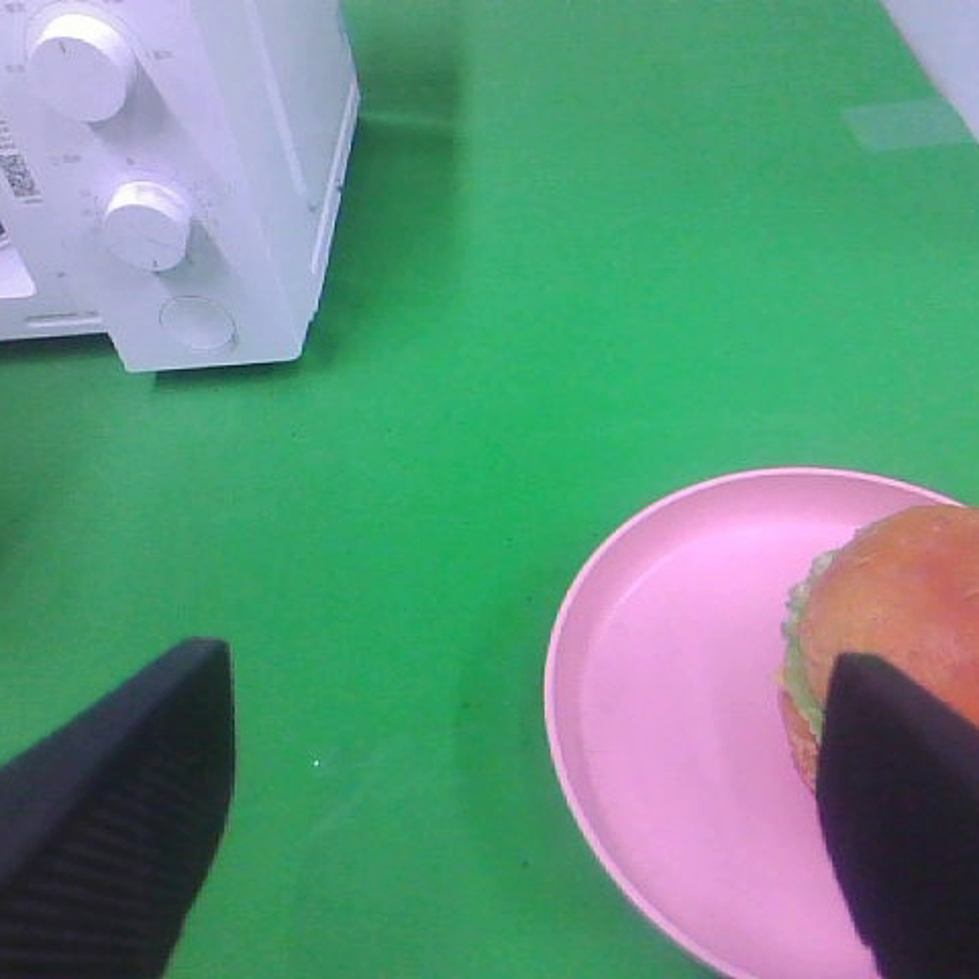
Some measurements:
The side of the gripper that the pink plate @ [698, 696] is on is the right.
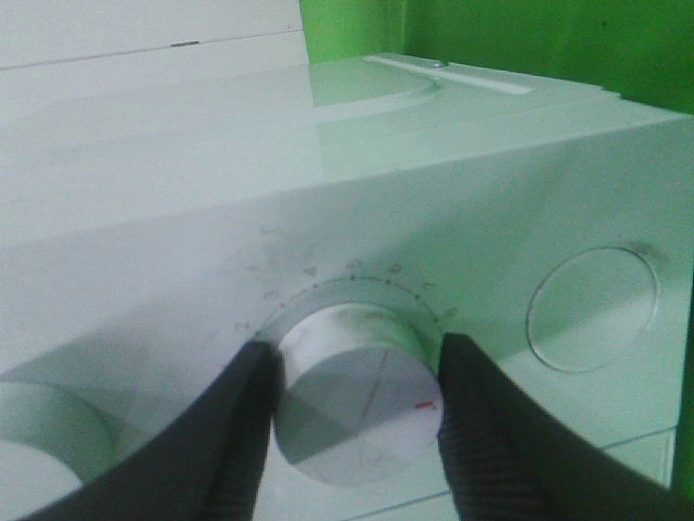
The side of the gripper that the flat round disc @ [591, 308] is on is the right.
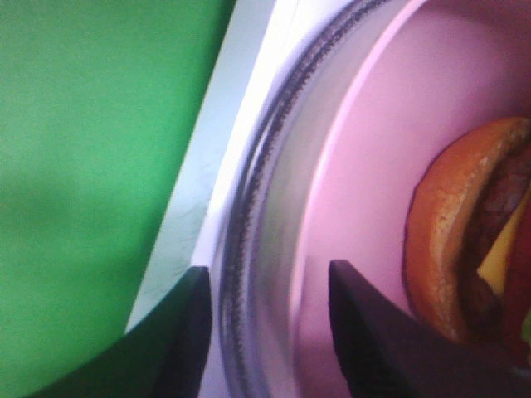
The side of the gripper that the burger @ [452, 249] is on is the right.
